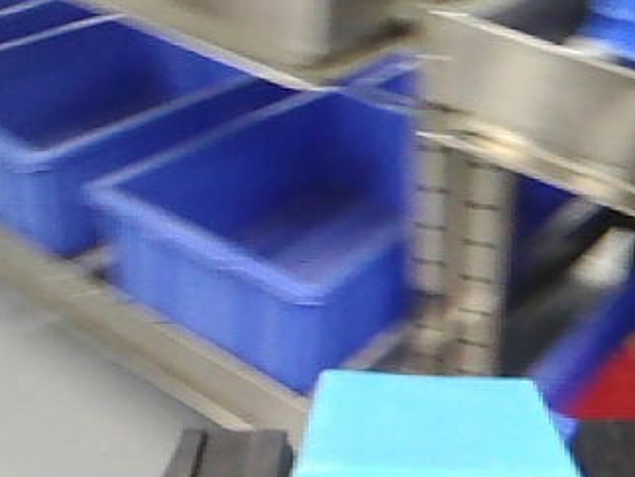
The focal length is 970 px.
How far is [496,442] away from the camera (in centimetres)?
10.6

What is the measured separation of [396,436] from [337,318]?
37.86 inches

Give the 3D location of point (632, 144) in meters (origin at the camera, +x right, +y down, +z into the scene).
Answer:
(0.219, -0.066, 0.669)

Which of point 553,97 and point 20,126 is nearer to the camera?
point 553,97

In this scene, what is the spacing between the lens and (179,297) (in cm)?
121.4

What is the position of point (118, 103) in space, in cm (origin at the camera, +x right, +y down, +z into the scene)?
(-30.4, -21.1, 156.9)

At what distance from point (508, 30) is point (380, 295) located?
427mm

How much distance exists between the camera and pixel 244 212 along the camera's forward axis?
1329mm

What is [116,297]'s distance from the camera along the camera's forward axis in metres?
1.354

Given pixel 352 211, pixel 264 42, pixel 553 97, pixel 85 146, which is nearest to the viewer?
pixel 553 97

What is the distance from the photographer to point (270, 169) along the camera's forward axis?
52.41 inches

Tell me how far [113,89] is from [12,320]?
40.6cm

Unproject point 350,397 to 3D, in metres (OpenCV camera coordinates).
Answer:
(0.004, 0.019, 0.116)

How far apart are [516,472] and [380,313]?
1013 mm

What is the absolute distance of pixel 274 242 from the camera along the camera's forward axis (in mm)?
1351

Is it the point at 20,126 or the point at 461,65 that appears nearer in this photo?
the point at 461,65

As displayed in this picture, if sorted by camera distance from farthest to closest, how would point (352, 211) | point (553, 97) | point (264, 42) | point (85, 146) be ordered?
point (352, 211) → point (85, 146) → point (264, 42) → point (553, 97)

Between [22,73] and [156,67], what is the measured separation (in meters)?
0.291

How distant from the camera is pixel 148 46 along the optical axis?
1553mm

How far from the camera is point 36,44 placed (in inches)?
46.98

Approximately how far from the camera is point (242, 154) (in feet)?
4.070

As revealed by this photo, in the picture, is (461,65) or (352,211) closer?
(461,65)

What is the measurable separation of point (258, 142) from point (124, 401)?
421 mm
